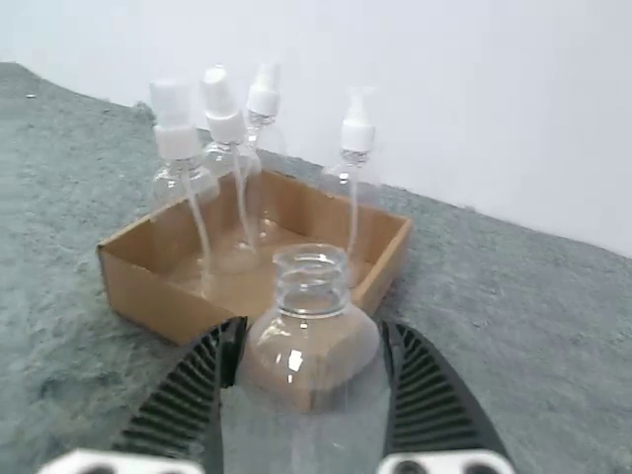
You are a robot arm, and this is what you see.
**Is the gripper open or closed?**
Partly open, around a clear bottle

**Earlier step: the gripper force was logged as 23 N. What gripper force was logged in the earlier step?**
The logged gripper force was 23 N.

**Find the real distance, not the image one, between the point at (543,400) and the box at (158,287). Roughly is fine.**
The estimated distance from the box at (158,287) to the point at (543,400) is 24 centimeters.

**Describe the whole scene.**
A gripper with black fingers is around a clear, uncapped bottle in the foreground. Behind it, an open brown box holding clear bottles with white pump or spray tops sits on a mottled grey surface. A plain white wall is in the background.

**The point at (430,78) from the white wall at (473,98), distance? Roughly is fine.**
The vector from the point at (430,78) to the white wall at (473,98) has a length of 4 centimeters.

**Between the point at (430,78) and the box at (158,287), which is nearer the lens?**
Comparing the box at (158,287) with the point at (430,78), the nearer to the camera is the box at (158,287).

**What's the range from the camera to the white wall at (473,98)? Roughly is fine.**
The white wall at (473,98) has a depth from the camera of 41 centimeters.

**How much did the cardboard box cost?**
I can't tell the price of the box from a photo.

